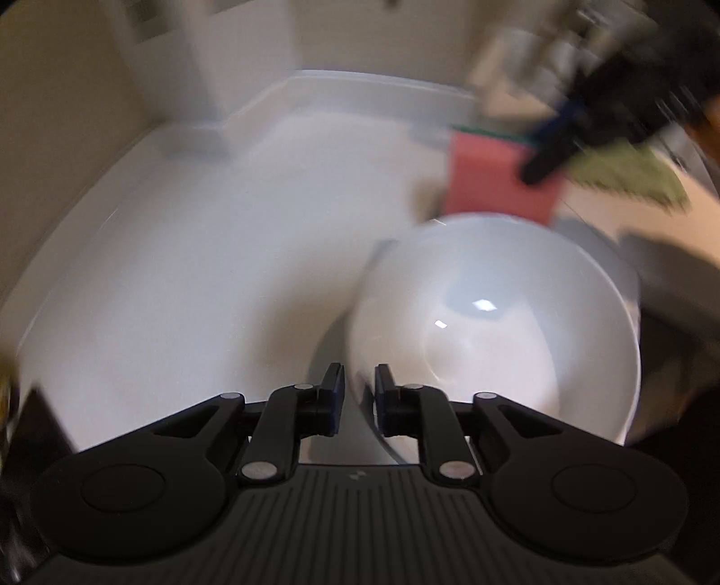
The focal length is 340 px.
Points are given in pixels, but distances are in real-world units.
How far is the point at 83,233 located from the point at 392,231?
1.291 ft

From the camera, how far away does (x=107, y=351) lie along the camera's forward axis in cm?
24.8

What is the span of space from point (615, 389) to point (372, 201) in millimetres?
251

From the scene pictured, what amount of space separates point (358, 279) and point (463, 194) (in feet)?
0.333

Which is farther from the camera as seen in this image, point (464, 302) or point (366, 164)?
point (366, 164)

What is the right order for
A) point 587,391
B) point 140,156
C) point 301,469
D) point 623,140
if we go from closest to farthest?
point 301,469 → point 623,140 → point 587,391 → point 140,156

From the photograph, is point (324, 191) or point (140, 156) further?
point (140, 156)

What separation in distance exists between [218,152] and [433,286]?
32.7 centimetres

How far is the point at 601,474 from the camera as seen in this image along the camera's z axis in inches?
1.99

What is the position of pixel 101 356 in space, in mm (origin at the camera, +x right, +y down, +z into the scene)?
(-242, 58, 245)

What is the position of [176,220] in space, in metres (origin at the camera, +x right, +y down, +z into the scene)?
(-0.201, -0.081, 0.327)

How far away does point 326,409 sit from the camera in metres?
0.098

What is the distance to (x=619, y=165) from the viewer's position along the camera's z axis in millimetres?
296

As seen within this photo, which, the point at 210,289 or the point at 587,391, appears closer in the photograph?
the point at 587,391

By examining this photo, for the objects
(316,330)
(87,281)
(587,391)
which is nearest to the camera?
(587,391)

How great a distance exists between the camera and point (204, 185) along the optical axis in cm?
35.4

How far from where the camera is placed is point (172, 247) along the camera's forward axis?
30.5cm

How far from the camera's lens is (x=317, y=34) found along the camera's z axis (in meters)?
0.338

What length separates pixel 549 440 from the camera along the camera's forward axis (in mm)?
66

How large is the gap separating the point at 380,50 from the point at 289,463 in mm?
420

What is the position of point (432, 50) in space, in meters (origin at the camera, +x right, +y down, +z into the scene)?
(0.081, -0.270, 0.296)

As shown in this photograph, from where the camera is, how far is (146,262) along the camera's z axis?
0.300m

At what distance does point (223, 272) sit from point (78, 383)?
0.188 m
